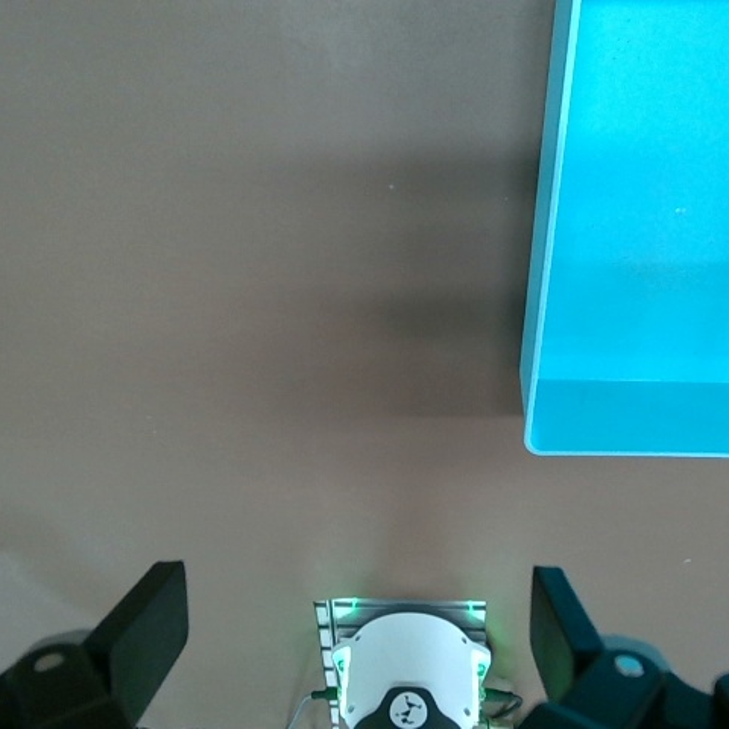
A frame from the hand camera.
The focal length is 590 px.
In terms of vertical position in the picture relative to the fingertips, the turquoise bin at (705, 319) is further up.
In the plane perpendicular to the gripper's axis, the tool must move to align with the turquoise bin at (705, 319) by 27 cm right and 6 cm up.
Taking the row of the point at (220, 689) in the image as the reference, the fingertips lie above it.
